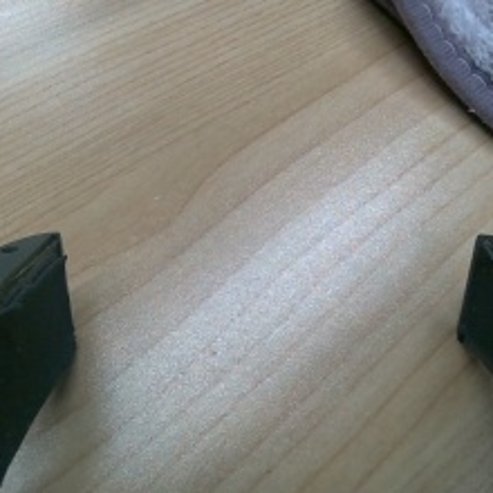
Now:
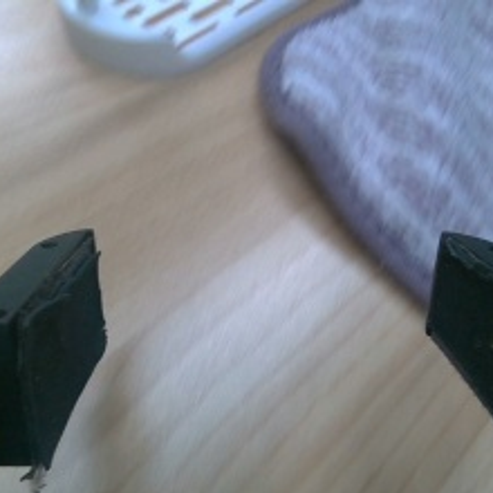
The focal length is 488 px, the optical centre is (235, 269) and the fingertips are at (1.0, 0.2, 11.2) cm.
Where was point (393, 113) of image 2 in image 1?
out of view
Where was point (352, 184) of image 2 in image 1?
[441, 24]
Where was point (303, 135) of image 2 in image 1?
out of view
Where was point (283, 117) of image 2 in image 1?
out of view
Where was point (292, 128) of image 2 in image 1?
out of view
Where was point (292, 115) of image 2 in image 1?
out of view
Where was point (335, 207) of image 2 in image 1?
[420, 49]
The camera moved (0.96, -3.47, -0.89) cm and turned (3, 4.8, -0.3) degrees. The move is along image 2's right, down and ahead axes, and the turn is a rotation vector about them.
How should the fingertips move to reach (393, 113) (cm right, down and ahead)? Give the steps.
Same point in image 1: out of view, so can't triangulate
Estimated depth ≈ 17.0 cm
Right of the camera = (x − centre x) × depth ÷ focal length = (393 − 235) × 17.0 ÷ 488 = 5.5 cm
Down from the camera = (y − centre y) × depth ÷ focal length = (113 − 269) × 17.0 ÷ 488 = -5.4 cm
Offset = (right, down, depth) − fingertips = (5.5, -5.4, 17.0) − (1.0, 0.2, 11.2) = (4.5, -5.6, 5.8) cm
Is that point where the fingertips would close? no
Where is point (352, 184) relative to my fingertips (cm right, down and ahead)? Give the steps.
Same point in image 1: (441, 24)
Lens distortion: small
With the camera's turn undone = (441, 24) rotated by (-3, -4.8, 0.3) degrees = (391, 63)
Parallax in y = 63 − 184 = -121 px
Pixels from centre = 63 − 269 = -206 px
Depth = (focal length × move down − pixels from centre × move ahead) ÷ parallax = (488 × (-3.47) − (-206) × (-0.89)) ÷ (-121) = (-1693.36 − 183.34) ÷ (-121) = -1876.7 ÷ (-121) = 15.5 cm
Right of the camera = (x − centre x) × depth ÷ focal length = (352 − 235) × 15.5 ÷ 488 = 3.7 cm
Down from the camera = (y − centre y) × depth ÷ focal length = (184 − 269) × 15.5 ÷ 488 = -2.7 cm
Offset = (right, down, depth) − fingertips = (3.7, -2.7, 15.5) − (1.0, 0.2, 11.2) = (2.7, -2.9, 4.3) cm
Is that point where the fingertips would close? no
